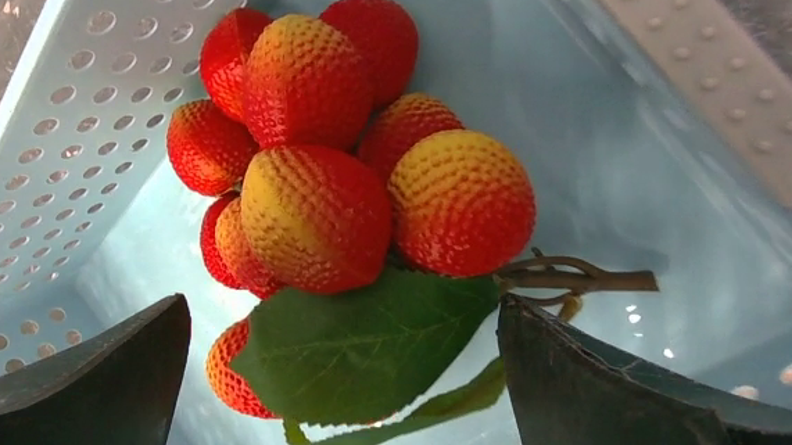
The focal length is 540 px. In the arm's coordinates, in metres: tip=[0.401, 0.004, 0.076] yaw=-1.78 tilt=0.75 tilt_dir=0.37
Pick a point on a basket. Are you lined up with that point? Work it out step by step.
Basket: pixel (574, 45)
Going straight down, the gripper lands at: (341, 302)
Offset right in the picture ≈ 0.048 m
Offset up in the picture ≈ 0.069 m
Picture right, in the arm's axes = (cos(yaw), sin(yaw)) = (cos(-1.78), sin(-1.78)) = (-0.208, -0.978)
Picture up, in the arm's axes = (-sin(yaw), cos(yaw)) = (0.978, -0.208)
Move = offset right * picture right + offset up * picture up = 0.048 * (-0.208, -0.978) + 0.069 * (0.978, -0.208) = (0.057, -0.061) m
New position = tip + move = (0.401, 0.004) + (0.057, -0.061) = (0.458, -0.057) m
Length of the move = sqrt(0.057^2 + (-0.061)^2) = 0.083 m
Lined up (within 0.02 m)? 0.083 >= 0.02, so no
